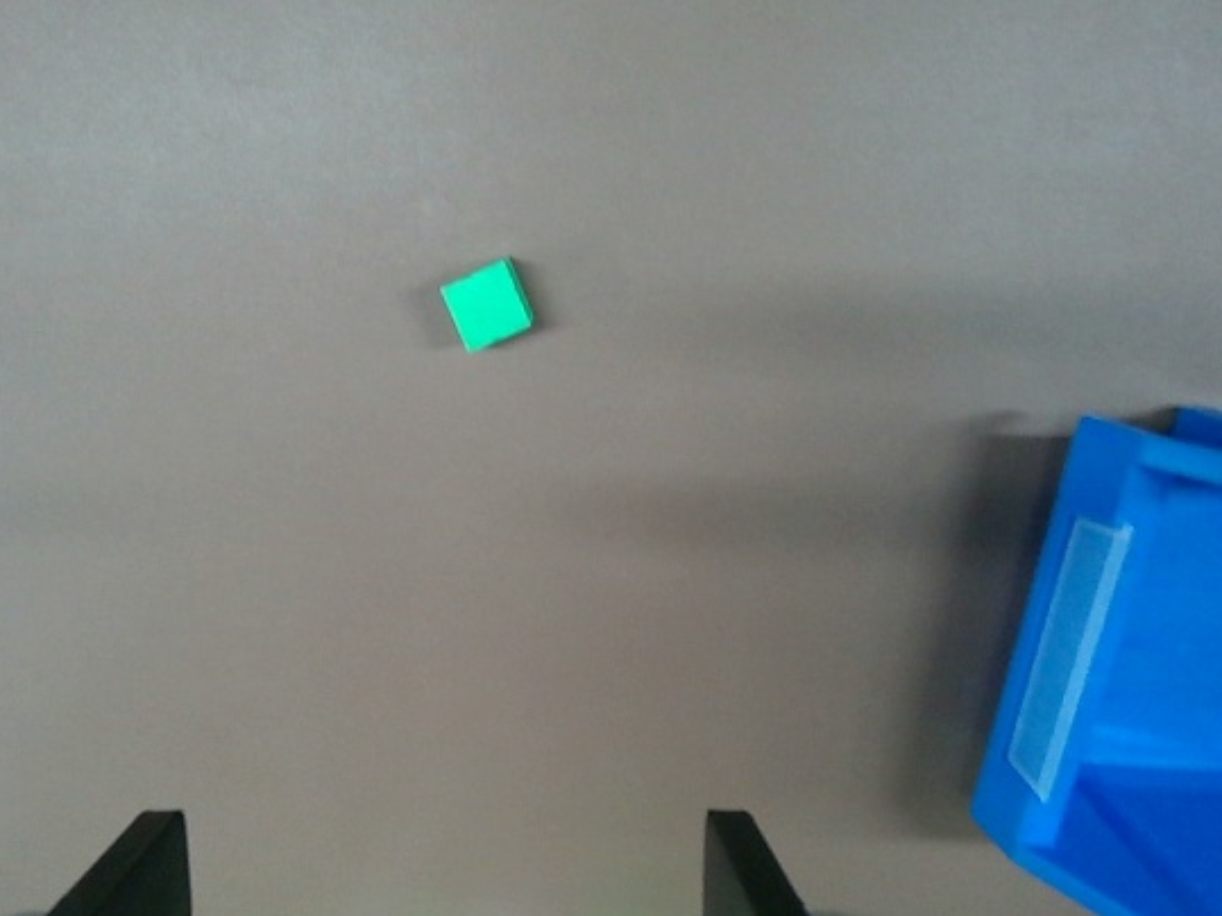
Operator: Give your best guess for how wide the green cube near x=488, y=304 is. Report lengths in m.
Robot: 0.036 metres.
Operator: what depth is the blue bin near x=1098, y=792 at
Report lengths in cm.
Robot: 52.3 centimetres.
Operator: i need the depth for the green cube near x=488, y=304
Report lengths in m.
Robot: 0.436 metres.
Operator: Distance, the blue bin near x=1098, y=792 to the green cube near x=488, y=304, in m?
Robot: 0.461 metres.
